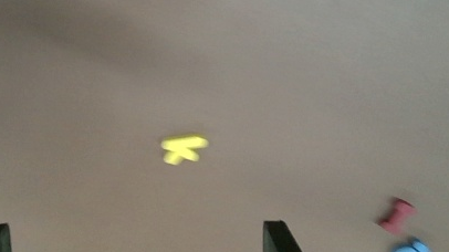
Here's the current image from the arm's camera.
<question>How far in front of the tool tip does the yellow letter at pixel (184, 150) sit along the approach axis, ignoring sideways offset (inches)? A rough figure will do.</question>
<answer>Still 8 in.</answer>
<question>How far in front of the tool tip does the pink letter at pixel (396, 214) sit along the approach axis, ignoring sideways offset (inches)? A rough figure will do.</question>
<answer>Still 9 in.</answer>
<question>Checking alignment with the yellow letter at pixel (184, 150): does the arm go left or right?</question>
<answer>That's right.</answer>
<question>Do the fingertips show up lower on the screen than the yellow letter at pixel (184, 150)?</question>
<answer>Yes.</answer>
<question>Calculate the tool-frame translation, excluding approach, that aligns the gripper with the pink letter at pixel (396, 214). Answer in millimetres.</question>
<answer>To center the pink letter at pixel (396, 214) on the tool axis, the gripper moves 226 mm right and 98 mm down.</answer>
